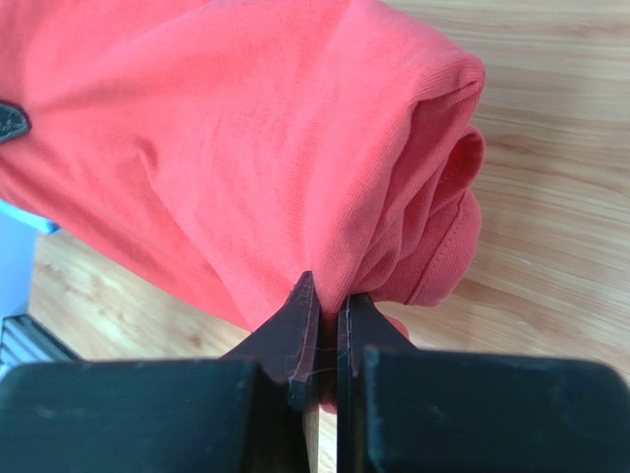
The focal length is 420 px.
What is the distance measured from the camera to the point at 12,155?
239 mm

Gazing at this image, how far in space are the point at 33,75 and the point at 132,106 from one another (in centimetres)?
6.7

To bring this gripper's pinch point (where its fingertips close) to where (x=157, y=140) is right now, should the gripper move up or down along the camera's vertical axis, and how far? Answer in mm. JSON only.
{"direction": "up", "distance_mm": 63}

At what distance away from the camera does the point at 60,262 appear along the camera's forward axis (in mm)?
584

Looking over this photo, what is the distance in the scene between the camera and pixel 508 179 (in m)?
0.273

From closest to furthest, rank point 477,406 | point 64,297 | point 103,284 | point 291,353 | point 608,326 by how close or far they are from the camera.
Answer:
point 477,406 → point 291,353 → point 608,326 → point 103,284 → point 64,297

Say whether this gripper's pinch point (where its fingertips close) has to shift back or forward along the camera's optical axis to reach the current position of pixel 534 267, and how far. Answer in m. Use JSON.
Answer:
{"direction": "forward", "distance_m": 0.117}

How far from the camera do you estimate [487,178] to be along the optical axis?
280 mm

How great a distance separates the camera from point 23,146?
0.237 meters

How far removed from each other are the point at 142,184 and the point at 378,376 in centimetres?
20.6

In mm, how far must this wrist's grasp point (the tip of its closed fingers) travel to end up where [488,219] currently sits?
176

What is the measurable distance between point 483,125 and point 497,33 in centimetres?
6.0

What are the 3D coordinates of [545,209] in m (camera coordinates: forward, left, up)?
(0.262, -0.146, 0.017)

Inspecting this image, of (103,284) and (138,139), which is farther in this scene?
(103,284)

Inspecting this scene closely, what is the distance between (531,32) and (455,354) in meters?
0.296

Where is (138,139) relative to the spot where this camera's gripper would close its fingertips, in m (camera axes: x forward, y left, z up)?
(0.062, 0.092, 0.065)

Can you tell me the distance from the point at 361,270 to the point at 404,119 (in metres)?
0.041

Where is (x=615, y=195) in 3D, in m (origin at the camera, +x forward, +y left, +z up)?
(0.241, -0.177, 0.024)

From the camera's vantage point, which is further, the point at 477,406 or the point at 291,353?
the point at 291,353

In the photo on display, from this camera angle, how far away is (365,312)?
104 mm

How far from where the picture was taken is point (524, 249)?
10.59 inches

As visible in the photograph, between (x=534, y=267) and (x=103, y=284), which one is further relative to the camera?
(x=103, y=284)

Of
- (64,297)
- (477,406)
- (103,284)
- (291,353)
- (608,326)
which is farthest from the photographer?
(64,297)

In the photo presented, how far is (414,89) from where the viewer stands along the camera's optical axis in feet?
0.350

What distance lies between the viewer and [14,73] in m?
0.229

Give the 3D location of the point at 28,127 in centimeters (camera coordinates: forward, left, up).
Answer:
(23.3, 15.6, 5.9)

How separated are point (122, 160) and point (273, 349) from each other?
172mm
